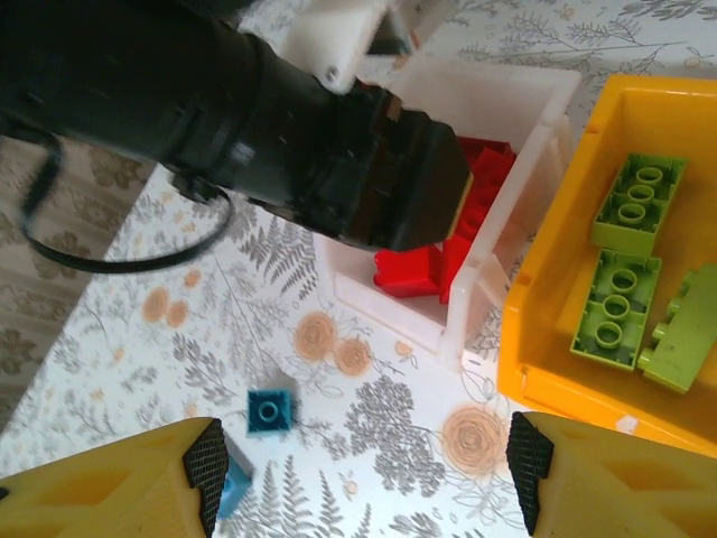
Q1. offset fingertips→the yellow-orange bin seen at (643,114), gripper frame, all three axes
Options: left by 0.152 metres, down by 0.048 metres, forward by 0.176 metres | left by 0.152 metres, up by 0.048 metres, forward by 0.176 metres | right by 0.152 metres, up by 0.048 metres, forward by 0.176 metres | right by 0.152 metres, down by 0.048 metres, forward by 0.176 metres
A1. right by 0.152 metres, up by 0.048 metres, forward by 0.176 metres

Q2. For the fingertips, which is closer: the blue lego seen at (270,406) or the lime green brick seen at (629,223)?
Options: the blue lego | the lime green brick
A2. the lime green brick

